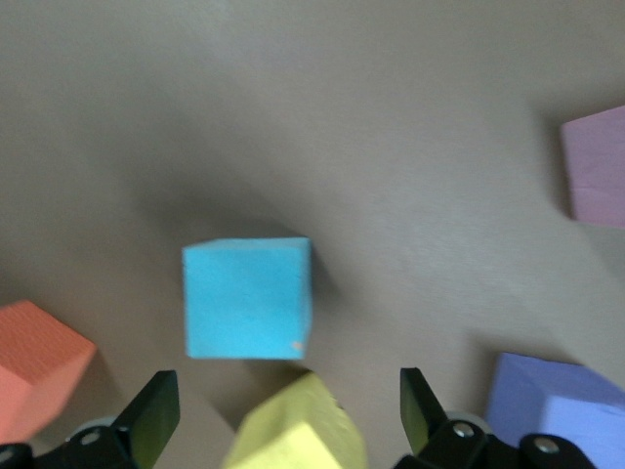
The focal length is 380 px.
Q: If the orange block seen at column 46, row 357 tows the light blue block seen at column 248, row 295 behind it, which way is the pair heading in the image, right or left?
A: Left
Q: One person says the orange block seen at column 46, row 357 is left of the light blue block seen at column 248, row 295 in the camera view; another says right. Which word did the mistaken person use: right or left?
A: Right
